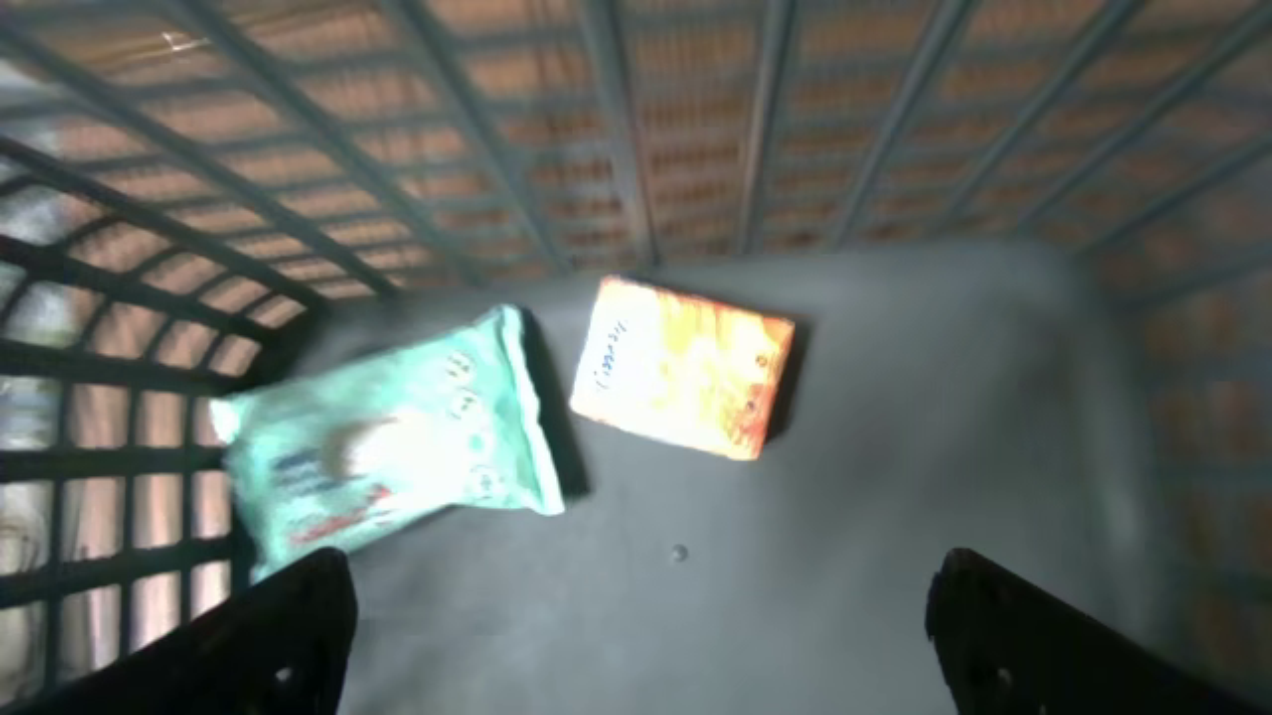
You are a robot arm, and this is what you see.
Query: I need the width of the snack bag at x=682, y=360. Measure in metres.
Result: 0.071
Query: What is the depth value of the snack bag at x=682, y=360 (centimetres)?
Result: 23.8
